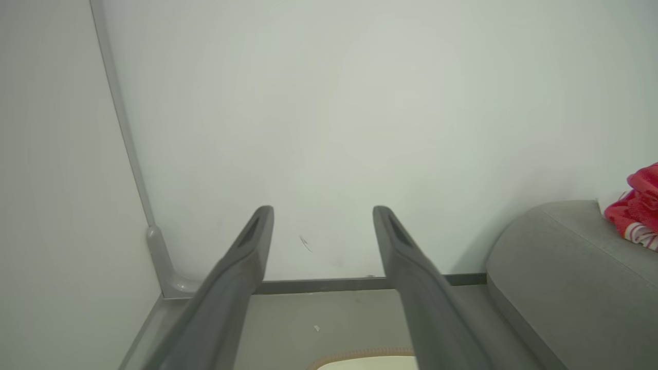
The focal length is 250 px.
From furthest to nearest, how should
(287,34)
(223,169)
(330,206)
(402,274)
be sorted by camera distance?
(330,206) > (223,169) > (287,34) > (402,274)

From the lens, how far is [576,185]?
0.64m

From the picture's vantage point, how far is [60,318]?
1.013 ft

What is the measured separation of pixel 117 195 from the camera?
0.42 m

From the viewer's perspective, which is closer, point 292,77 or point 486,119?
point 292,77

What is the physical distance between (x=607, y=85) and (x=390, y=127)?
503 mm

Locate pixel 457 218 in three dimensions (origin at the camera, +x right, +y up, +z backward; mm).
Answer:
(322, -100, -643)

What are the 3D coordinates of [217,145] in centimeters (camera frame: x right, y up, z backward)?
(-22.1, 6.7, -48.9)

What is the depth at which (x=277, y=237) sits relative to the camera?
0.60 metres

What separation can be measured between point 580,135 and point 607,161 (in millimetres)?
138

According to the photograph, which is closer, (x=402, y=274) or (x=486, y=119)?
(x=402, y=274)

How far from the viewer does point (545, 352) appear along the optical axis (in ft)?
1.67

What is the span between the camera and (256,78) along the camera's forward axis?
44.7 centimetres

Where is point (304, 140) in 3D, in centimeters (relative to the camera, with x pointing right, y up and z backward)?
(-5.3, 7.9, -50.7)

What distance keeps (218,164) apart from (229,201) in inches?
3.40

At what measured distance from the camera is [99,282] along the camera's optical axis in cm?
38.2

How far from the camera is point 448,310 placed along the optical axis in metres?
0.07

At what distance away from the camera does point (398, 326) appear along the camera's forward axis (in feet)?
2.01

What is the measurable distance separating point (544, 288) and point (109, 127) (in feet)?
2.86

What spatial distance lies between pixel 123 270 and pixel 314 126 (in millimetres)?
438

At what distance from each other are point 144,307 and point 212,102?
435mm

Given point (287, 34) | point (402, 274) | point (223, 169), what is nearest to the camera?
point (402, 274)
